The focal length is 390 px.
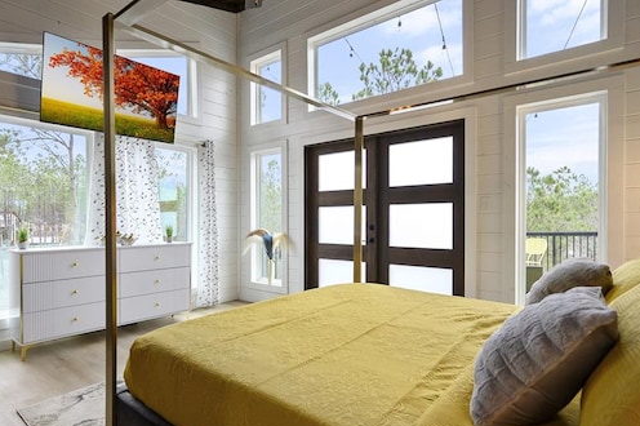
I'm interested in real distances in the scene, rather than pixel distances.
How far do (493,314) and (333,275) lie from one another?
2719 mm

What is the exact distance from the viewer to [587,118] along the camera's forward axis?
312 cm

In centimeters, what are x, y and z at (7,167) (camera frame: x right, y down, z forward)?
(-285, -42, 336)

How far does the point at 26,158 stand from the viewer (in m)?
3.47

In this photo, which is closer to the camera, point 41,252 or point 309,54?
point 41,252

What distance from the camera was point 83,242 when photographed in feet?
12.5

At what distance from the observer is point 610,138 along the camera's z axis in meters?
2.92

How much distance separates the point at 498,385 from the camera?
0.93m

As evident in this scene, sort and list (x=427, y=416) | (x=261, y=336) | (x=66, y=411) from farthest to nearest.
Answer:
(x=66, y=411), (x=261, y=336), (x=427, y=416)

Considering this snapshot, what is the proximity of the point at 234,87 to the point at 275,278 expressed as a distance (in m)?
2.63

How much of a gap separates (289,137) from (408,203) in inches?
66.8

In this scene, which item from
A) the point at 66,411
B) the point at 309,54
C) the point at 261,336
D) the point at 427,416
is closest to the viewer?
the point at 427,416

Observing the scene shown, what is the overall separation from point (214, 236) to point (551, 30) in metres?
3.88

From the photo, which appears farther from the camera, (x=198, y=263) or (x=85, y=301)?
(x=198, y=263)

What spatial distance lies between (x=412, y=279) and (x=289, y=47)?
3.08m

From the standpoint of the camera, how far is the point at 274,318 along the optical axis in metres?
1.87

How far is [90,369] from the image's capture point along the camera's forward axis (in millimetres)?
2836

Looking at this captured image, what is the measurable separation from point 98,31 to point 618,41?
4471 millimetres

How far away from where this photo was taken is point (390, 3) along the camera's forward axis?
400 cm

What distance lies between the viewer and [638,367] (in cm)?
75

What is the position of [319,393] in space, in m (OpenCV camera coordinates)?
(-0.01, 0.51, 1.11)

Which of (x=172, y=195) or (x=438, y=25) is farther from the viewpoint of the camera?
(x=172, y=195)

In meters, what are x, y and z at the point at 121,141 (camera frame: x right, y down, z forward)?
(-2.10, -0.76, 4.02)
